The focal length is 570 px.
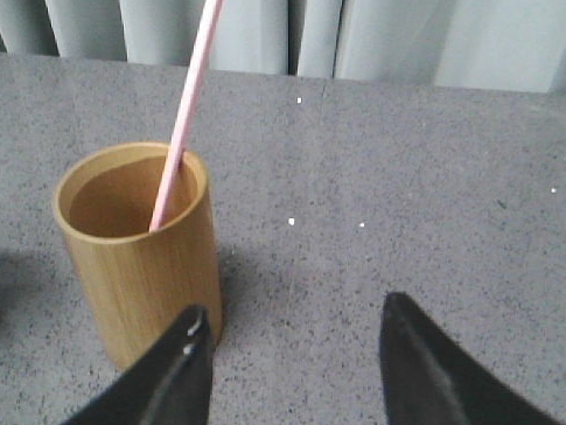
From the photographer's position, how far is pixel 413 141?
55.5 centimetres

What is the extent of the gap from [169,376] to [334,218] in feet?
1.300

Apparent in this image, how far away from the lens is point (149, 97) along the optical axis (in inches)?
23.97

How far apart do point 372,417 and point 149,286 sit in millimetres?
157

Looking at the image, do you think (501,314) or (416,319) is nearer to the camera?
(416,319)

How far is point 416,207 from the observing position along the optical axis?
487 mm

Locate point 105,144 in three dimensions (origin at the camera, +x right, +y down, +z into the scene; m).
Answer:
(-0.169, -0.065, 0.550)

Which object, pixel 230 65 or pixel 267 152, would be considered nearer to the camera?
pixel 267 152

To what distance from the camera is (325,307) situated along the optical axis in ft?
1.349

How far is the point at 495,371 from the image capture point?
37.4 centimetres

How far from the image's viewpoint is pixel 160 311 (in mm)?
317

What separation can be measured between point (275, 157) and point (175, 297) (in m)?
0.249

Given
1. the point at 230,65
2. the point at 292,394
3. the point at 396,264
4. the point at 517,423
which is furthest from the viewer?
the point at 230,65

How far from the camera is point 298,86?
0.625 meters

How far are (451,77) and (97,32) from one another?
420 mm

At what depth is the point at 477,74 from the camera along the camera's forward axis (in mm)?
646

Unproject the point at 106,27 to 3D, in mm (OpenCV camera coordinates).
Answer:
(-209, -220, 679)

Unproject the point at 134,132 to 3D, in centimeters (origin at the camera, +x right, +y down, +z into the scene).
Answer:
(-14.5, -7.9, 56.4)

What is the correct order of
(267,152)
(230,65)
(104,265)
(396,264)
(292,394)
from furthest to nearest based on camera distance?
(230,65) → (267,152) → (396,264) → (292,394) → (104,265)

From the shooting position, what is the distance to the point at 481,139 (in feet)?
1.825

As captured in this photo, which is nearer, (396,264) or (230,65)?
(396,264)

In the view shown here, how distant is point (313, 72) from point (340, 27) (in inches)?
2.31

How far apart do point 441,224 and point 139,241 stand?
27.8 centimetres
